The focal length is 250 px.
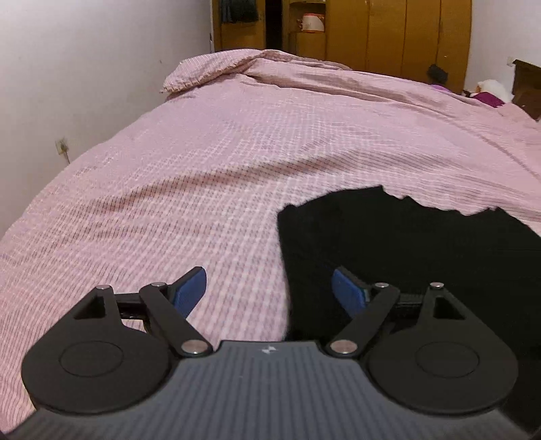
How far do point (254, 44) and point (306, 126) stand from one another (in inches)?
100.31

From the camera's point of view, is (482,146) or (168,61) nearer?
(482,146)

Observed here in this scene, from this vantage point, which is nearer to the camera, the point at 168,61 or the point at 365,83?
the point at 365,83

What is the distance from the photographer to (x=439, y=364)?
0.04 metres

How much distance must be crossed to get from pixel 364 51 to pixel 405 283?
8.597 feet

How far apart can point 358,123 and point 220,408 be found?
1.941ft

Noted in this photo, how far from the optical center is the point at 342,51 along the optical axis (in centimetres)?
210.1

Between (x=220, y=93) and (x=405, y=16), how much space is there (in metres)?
2.38

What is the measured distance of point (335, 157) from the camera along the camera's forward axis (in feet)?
1.23

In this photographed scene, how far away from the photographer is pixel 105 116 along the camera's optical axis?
1408 millimetres

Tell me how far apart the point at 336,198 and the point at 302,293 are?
0.492 ft

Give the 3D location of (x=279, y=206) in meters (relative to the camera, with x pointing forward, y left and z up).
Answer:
(0.310, -0.013, 0.008)

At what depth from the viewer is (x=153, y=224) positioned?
0.928ft

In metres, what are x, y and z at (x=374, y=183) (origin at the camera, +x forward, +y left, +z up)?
(0.349, -0.154, 0.043)

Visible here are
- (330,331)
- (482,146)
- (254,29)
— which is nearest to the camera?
(330,331)

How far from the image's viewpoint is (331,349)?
0.197 ft

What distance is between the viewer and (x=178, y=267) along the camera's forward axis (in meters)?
0.24

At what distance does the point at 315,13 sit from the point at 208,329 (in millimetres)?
3021

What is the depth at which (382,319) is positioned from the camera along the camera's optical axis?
2.88 inches

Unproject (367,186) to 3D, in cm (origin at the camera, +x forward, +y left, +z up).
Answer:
(34.2, -14.0, 3.8)

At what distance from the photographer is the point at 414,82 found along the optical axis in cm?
88.6

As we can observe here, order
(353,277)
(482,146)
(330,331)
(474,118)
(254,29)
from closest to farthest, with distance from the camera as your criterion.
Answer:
(353,277) → (330,331) → (482,146) → (474,118) → (254,29)

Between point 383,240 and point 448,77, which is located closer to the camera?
point 383,240
